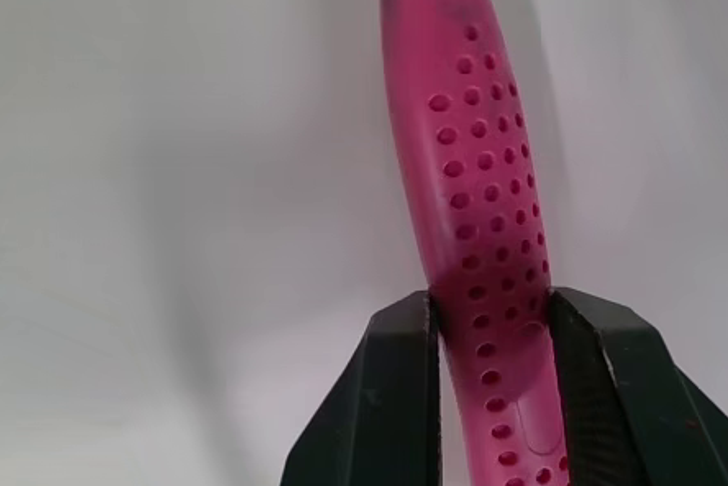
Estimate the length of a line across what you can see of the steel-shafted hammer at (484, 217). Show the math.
True size ≈ 1.9 cm
Opposite edges: (415, 232), (539, 207)
Size in pixels = √((539 - 415)² + (232 - 207)²) = 126 px
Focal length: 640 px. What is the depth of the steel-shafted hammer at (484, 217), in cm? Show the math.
Depth = focal length × true size / size in pixels = 640 × 1.9 / 126 = 9.7 cm
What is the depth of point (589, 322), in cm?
8.1
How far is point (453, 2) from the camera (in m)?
0.090
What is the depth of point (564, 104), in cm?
10.2
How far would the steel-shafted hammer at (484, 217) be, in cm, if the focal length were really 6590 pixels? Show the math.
Depth = focal length × true size / size in pixels = 6590 × 1.9 / 126 = 99.4 cm
